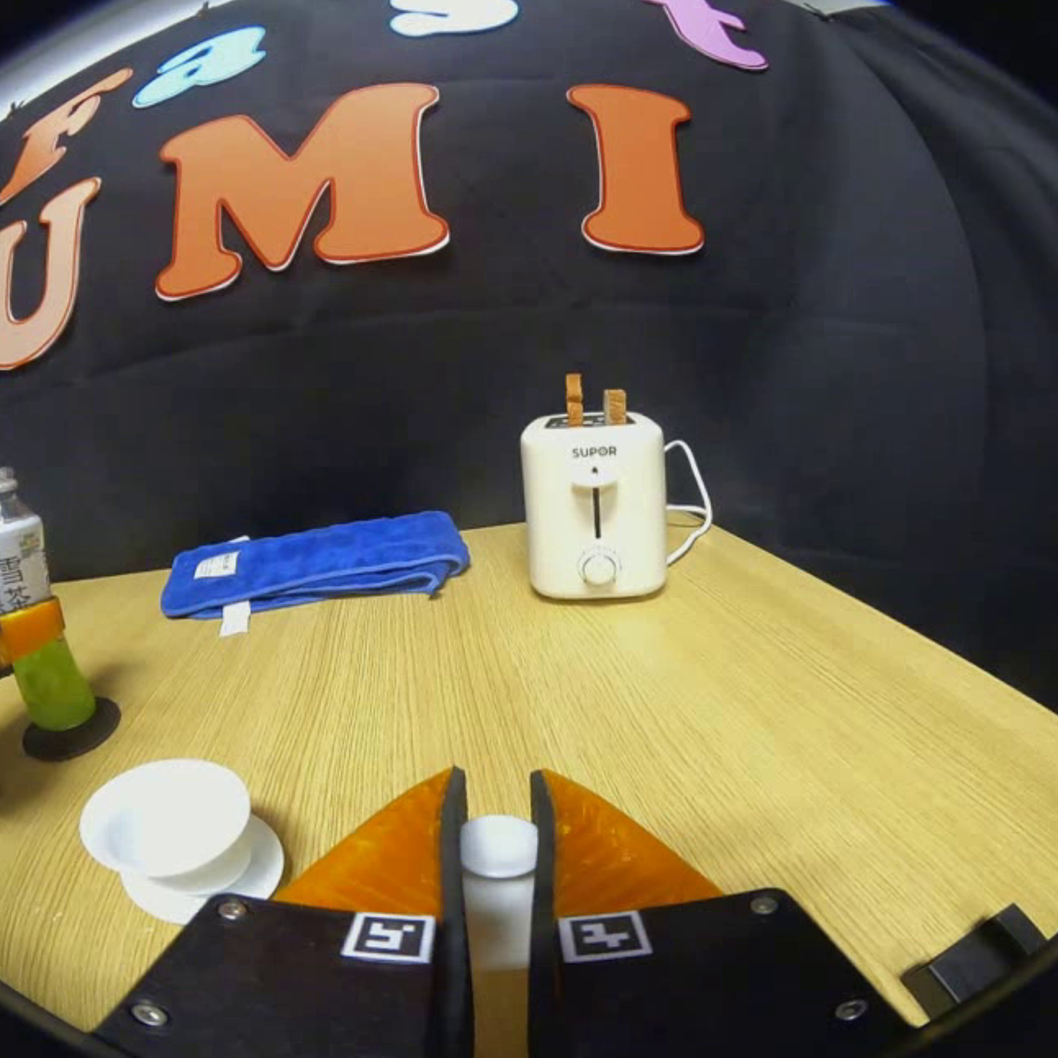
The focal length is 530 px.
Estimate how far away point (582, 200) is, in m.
0.531
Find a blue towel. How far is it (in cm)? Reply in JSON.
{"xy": [395, 554], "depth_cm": 59.5}
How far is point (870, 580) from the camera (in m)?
0.643
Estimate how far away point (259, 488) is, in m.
0.670
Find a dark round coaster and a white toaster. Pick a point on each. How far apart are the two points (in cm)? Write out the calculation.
Dark round coaster: at (82, 739), depth ≈ 28.5 cm
White toaster: at (592, 464), depth ≈ 43.1 cm
Difference in the image plane ≈ 46.6 cm
Depth difference = 43.1 - 28.5 = 14.6 cm
Distance = √(difference in the image plane² + depth difference²) = √(46.6² + 14.6²) = 48.8 cm
